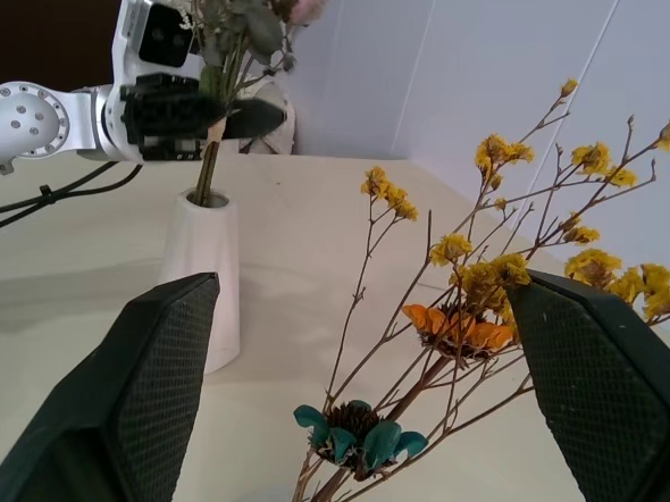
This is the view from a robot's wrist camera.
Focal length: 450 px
The camera's distance to the teal bloom at [356, 431] is greater than its distance to the spot at pixel [593, 418] by 9.2 centimeters.
The spot at pixel [178, 241] has a depth from the camera of 33.0 centimeters.
The 3D distance between the spot at pixel [593, 418] and the teal bloom at [356, 431] comes to 10.6 centimeters.
